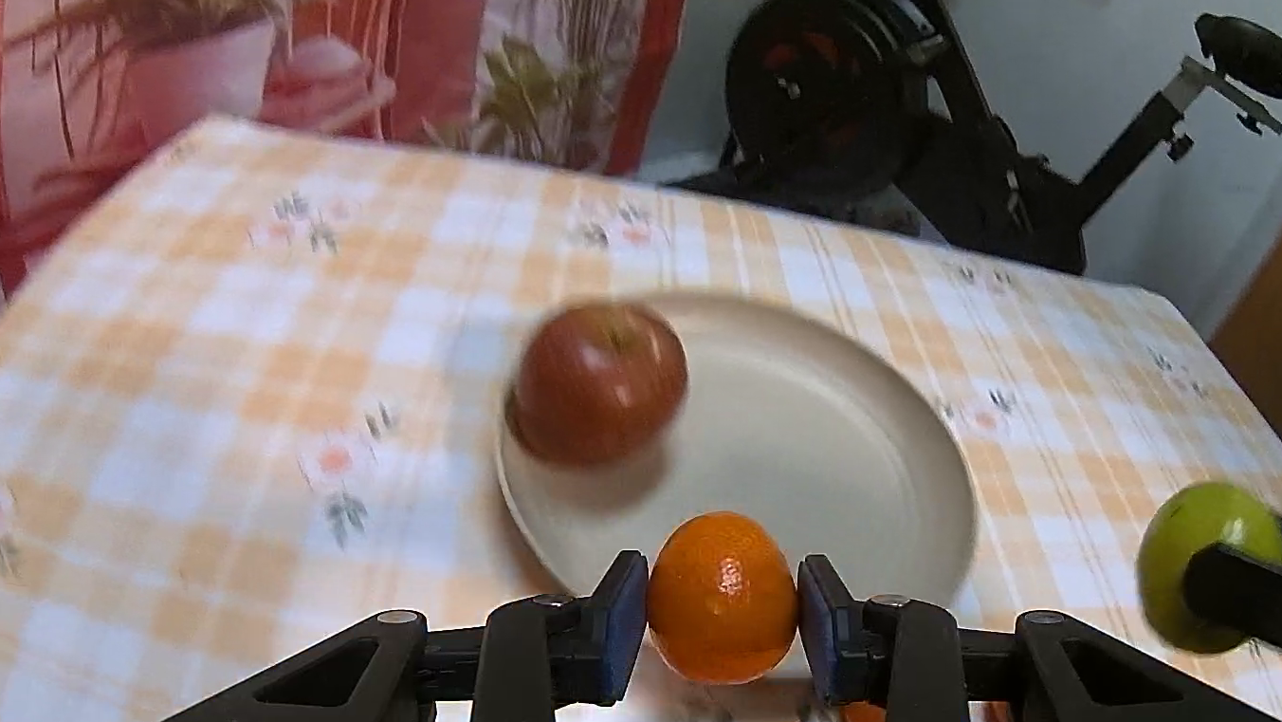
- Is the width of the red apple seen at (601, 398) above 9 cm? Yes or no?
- No
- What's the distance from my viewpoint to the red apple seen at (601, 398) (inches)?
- 9.5 in
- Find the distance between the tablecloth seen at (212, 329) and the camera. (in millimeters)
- 275 mm
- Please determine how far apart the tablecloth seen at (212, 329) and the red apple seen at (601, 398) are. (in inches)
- 8.1 in
